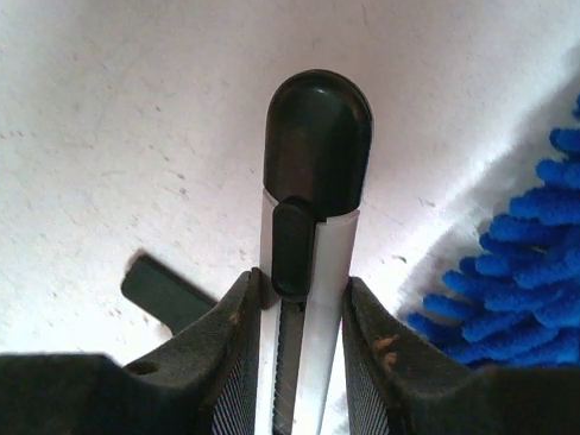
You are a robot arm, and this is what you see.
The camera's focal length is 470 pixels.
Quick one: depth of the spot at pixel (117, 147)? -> That's 20.6 centimeters.
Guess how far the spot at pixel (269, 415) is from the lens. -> I'd estimate 17.2 centimeters.
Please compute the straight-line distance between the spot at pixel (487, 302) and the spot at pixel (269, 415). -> Estimated: 8.8 centimeters.
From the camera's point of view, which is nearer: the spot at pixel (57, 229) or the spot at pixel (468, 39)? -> The spot at pixel (468, 39) is closer to the camera.
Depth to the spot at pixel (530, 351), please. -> Roughly 14.4 centimeters.
